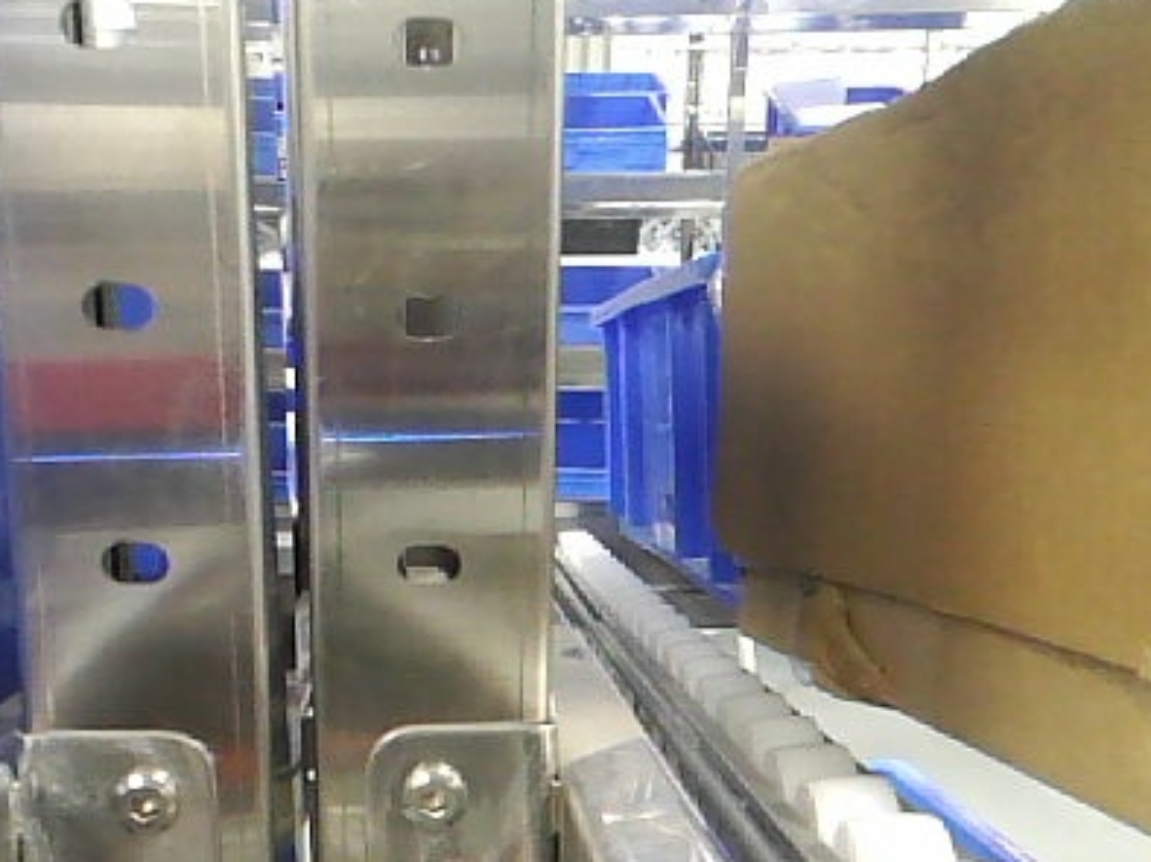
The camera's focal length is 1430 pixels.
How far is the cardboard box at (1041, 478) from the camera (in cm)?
36.4
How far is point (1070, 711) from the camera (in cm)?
36.2
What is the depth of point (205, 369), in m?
0.240
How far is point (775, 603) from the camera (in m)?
0.586
